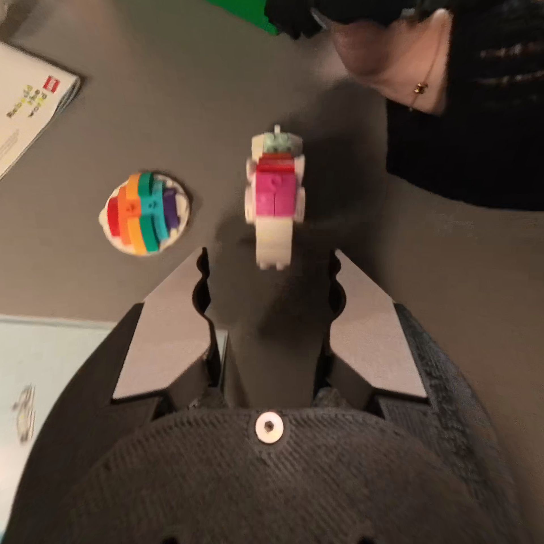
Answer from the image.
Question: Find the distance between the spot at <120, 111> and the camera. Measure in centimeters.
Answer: 19.4 cm

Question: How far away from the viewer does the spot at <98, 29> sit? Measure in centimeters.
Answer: 21.4 cm

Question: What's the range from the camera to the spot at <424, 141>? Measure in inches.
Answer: 6.6 in

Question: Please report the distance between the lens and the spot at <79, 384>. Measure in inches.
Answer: 2.4 in

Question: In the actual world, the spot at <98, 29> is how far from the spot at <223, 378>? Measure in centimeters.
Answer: 33.1 cm

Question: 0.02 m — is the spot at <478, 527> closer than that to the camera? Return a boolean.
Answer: False

